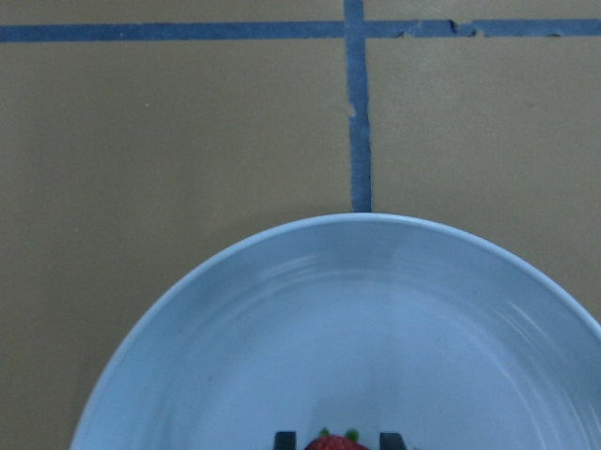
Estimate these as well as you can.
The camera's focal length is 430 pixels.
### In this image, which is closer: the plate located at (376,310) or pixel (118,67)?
The plate located at (376,310).

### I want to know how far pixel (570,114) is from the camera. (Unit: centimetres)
19.9 cm.

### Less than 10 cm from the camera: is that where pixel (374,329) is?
No.

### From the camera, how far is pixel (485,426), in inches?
6.5 in.

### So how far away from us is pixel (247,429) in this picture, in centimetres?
16.6 cm.

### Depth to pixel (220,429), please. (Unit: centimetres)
16.5 cm.

